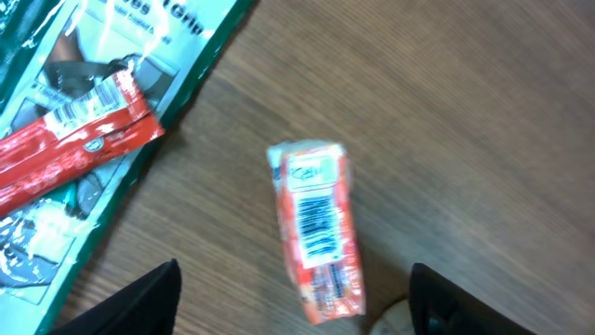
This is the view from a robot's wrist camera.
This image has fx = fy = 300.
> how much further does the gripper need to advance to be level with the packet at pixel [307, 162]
20 millimeters.
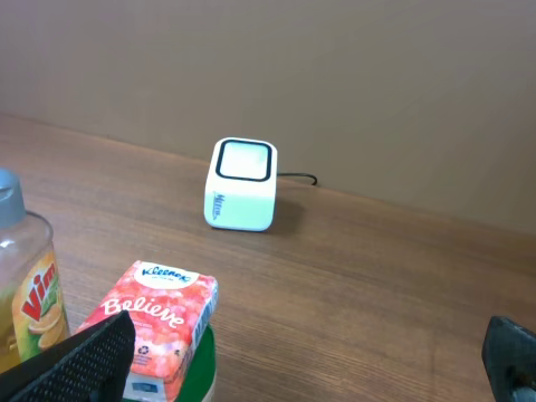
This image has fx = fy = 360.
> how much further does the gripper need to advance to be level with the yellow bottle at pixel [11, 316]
84 millimeters.
